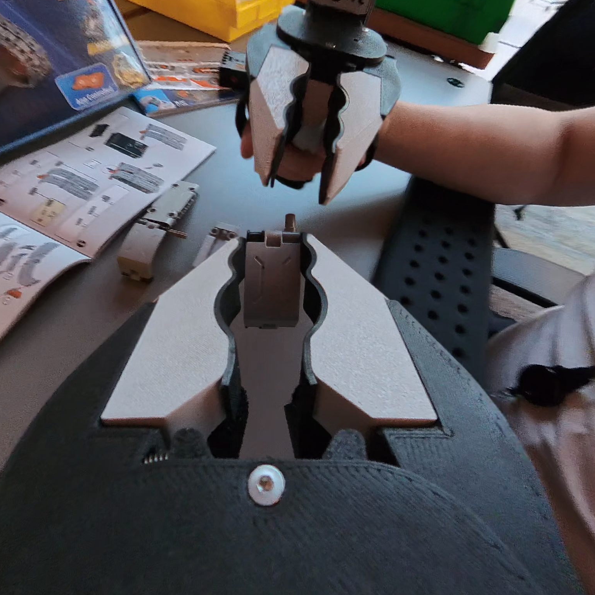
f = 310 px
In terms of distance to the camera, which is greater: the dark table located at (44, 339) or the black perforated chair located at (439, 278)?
the black perforated chair
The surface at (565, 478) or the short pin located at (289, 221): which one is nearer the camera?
the short pin located at (289, 221)
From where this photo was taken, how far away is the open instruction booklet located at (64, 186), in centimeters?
24.9 cm
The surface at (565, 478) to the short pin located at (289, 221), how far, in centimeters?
26.5 cm
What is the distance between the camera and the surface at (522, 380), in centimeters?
28.6 cm
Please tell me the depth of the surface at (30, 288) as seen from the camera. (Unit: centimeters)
19.5 cm
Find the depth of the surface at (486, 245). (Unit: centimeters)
31.9 cm
